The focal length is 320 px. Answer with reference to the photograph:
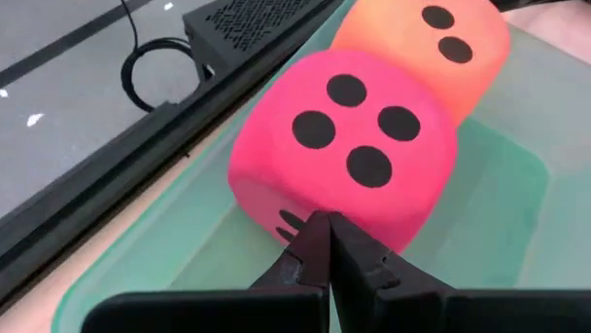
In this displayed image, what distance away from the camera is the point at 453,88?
0.435ft

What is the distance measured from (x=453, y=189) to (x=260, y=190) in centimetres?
14.4

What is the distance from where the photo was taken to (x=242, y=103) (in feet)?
0.680

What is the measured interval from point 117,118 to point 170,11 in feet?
1.899

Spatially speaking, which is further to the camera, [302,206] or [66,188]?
[66,188]

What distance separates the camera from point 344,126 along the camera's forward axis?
0.367 feet

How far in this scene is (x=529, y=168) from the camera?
0.213m

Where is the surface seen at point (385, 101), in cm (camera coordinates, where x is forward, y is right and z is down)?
(11.8, 3.4, -2.4)

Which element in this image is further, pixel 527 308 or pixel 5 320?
pixel 5 320

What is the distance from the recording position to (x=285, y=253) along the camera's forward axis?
2.95 inches

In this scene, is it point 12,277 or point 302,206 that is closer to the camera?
point 302,206

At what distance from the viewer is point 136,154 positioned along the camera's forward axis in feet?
0.577

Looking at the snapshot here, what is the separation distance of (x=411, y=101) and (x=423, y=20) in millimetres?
47

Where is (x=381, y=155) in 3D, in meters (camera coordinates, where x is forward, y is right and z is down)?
(0.109, 0.030, -0.004)

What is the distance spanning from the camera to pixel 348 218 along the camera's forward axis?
10.2cm

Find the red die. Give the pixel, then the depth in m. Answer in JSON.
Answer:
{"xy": [344, 149], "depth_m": 0.108}

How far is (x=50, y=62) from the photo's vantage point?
1.239m

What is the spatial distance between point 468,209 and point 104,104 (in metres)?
1.318
